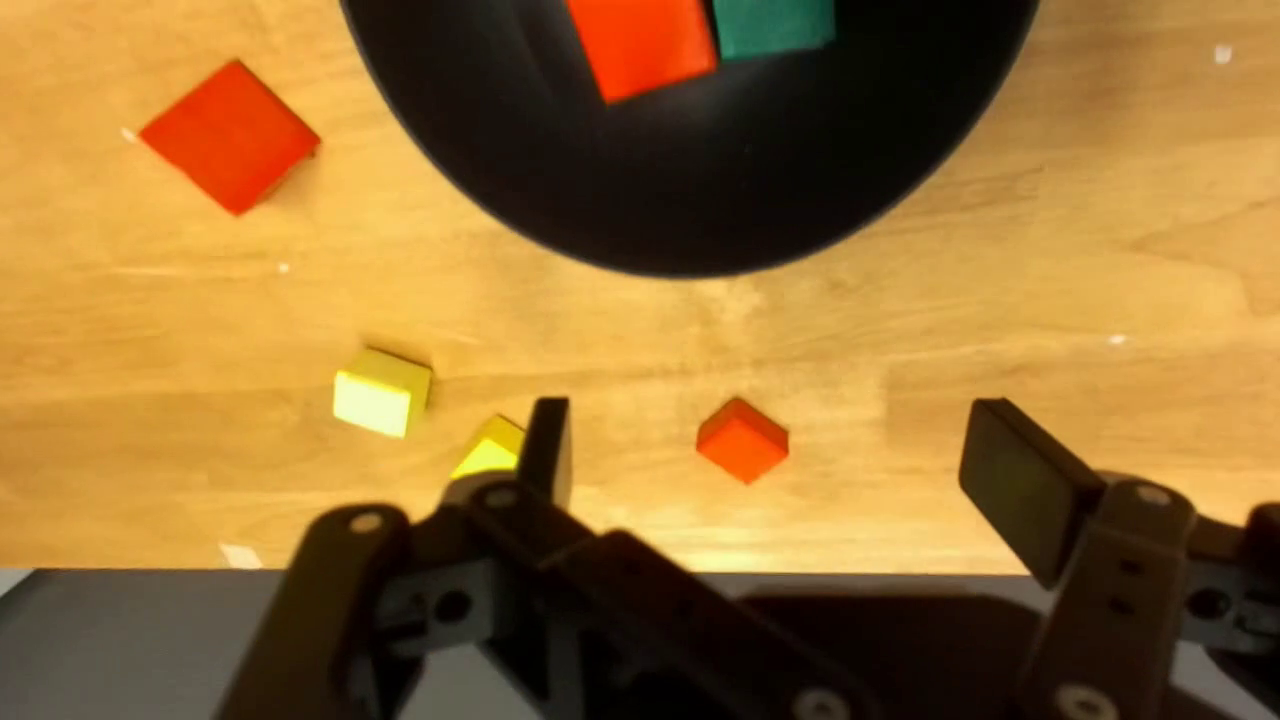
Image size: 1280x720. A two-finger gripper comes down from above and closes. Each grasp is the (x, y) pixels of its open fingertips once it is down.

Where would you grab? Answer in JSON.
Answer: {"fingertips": [[334, 357], [449, 398]]}

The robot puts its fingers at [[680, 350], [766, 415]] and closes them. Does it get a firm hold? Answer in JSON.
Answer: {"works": false, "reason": "finger_hits_object"}

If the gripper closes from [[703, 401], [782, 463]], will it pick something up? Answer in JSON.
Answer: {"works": true}

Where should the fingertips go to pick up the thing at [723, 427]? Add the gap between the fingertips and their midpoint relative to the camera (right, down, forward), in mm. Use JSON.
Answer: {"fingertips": [[697, 401], [786, 463]], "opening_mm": 54, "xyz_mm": [46, 32, 339]}

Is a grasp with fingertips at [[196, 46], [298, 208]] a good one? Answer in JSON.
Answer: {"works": true}

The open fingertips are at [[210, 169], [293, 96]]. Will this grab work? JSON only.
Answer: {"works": true}

